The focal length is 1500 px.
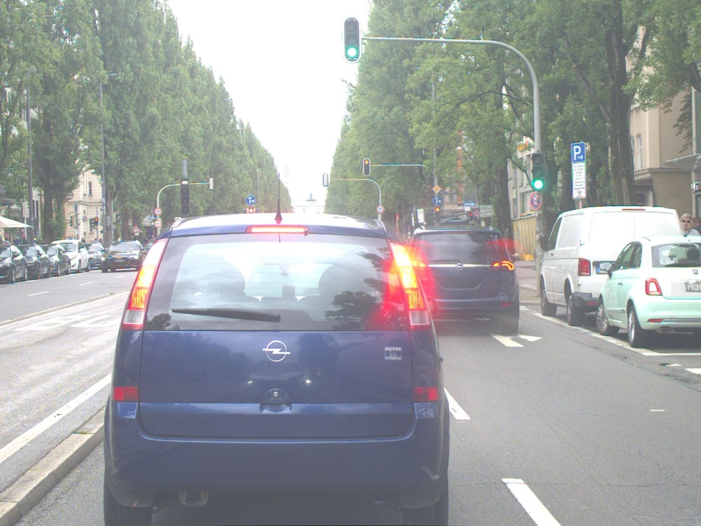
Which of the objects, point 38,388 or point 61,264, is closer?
point 38,388

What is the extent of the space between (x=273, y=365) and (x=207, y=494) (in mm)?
646

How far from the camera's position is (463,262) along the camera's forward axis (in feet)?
72.4

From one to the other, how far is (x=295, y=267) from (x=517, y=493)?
2.16m

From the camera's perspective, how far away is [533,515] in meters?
8.21

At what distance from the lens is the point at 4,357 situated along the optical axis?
56.5 ft

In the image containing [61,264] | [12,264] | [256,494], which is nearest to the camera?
[256,494]

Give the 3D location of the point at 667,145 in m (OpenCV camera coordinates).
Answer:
(15.45, -5.69, 73.47)

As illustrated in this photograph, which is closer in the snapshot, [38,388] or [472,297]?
[38,388]

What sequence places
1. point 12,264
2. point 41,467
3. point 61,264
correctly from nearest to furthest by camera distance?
point 41,467, point 12,264, point 61,264

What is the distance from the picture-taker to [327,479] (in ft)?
22.5

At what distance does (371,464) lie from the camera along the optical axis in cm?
680

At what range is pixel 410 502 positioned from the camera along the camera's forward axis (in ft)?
24.4

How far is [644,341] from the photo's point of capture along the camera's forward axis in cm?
2000

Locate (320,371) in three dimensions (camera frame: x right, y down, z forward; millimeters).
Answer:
(-134, 490, 6852)

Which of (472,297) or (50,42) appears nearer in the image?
(472,297)

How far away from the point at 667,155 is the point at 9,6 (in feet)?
106

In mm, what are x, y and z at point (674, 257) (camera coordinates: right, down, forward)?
(4354, -74, 20216)

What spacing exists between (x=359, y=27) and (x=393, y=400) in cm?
2731

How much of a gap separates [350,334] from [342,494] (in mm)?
718

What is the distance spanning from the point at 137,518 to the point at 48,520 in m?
1.21

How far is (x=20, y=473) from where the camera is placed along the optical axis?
912cm

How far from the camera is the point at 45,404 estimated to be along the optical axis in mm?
12478
